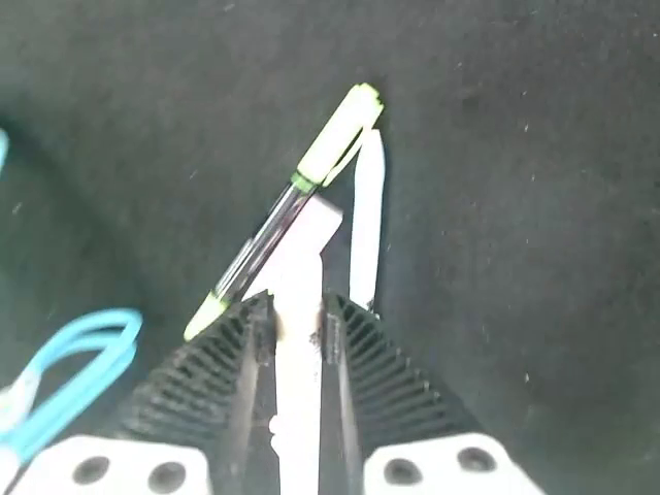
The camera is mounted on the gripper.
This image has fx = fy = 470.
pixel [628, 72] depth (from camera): 18 cm
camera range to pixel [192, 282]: 22 cm
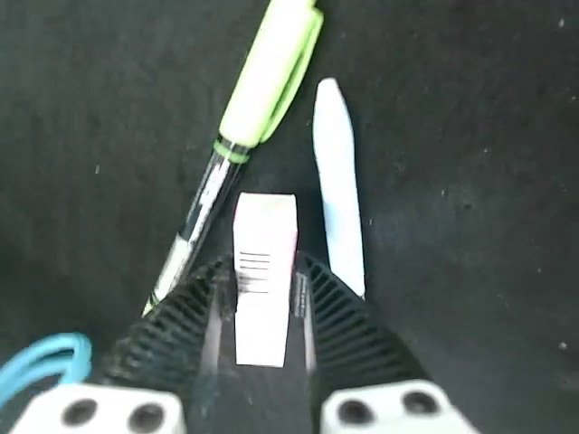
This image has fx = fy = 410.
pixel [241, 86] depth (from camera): 11 cm
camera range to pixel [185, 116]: 12 cm
